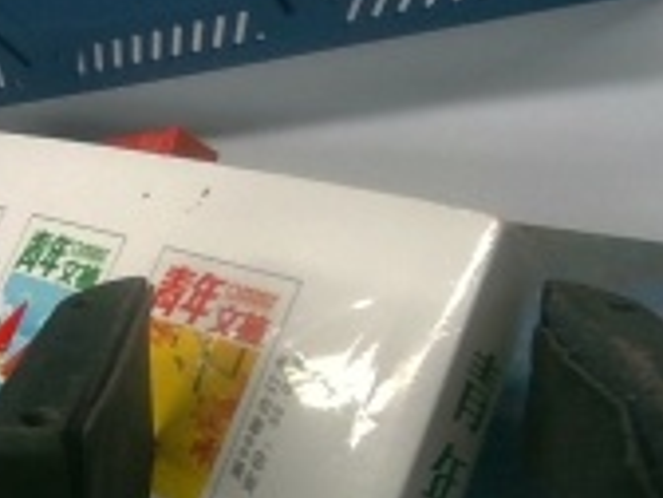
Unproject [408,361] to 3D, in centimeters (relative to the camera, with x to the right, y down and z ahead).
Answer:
(1.0, 1.5, 11.2)

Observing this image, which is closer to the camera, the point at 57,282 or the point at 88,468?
the point at 88,468

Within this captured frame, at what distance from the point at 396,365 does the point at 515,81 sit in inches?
4.17

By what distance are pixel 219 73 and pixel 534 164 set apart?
0.093m

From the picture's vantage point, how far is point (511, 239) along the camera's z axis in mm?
97

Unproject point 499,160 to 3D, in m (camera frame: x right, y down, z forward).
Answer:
(0.036, -0.019, 0.192)

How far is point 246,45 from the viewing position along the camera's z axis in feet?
0.730

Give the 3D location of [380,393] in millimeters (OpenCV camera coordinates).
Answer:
(6, 19, 112)

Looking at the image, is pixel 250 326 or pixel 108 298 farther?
pixel 250 326

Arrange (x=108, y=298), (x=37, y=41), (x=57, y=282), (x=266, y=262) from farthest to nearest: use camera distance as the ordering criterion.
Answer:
(x=37, y=41), (x=57, y=282), (x=266, y=262), (x=108, y=298)

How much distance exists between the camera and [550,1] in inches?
7.51

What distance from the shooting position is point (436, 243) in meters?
0.098

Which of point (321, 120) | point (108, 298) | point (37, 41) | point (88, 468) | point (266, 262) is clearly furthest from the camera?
point (37, 41)

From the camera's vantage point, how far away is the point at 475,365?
3.74 inches

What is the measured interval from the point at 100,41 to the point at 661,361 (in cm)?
18.9

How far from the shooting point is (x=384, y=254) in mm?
110

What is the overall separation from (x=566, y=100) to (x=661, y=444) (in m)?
0.129

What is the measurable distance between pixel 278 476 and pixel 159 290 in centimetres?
3.0

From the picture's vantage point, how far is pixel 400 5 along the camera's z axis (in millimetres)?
199

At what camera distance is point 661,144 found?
179 mm

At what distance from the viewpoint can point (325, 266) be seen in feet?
0.388

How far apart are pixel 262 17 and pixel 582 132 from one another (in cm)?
8.0
